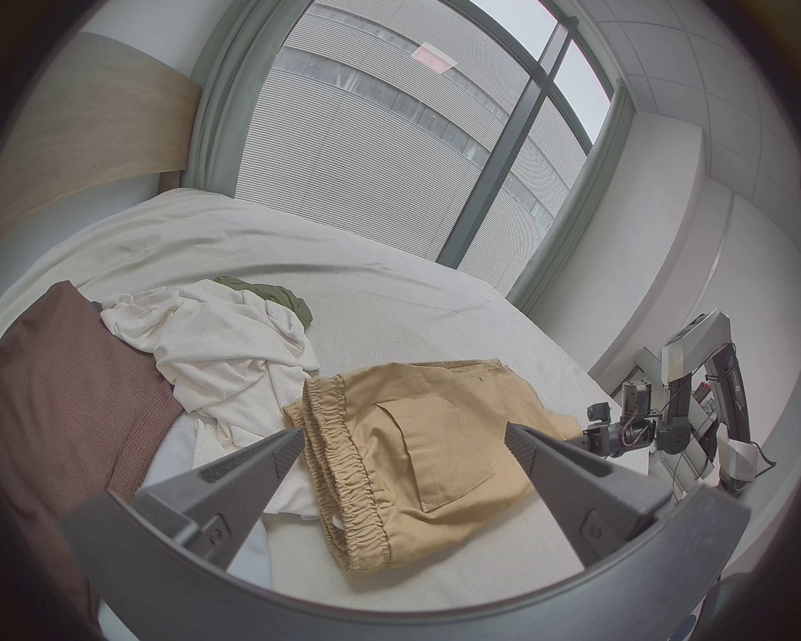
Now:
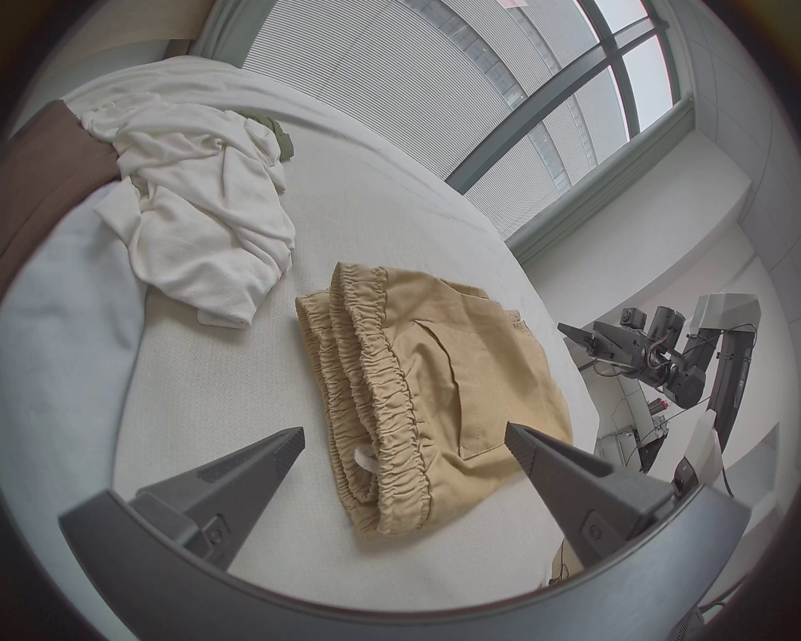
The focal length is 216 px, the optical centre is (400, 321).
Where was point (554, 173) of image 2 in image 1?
[535, 213]
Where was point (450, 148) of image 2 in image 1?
[436, 225]
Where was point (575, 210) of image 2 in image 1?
[564, 241]
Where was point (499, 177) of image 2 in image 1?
[486, 237]
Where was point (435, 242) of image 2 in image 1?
[451, 351]
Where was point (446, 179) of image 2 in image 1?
[437, 257]
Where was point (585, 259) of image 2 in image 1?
[588, 282]
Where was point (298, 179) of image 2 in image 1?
[325, 343]
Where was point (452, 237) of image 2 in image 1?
[463, 333]
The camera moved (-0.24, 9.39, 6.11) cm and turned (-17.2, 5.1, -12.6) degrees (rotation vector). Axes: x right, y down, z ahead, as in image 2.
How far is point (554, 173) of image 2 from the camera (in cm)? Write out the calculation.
Match in image 1: (535, 213)
Lens distortion: too large to triangulate
Depth by eye ≈ 112.7 cm
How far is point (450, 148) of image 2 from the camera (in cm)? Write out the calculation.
Match in image 1: (436, 225)
Lens distortion: too large to triangulate
Depth by eye ≈ 105.1 cm
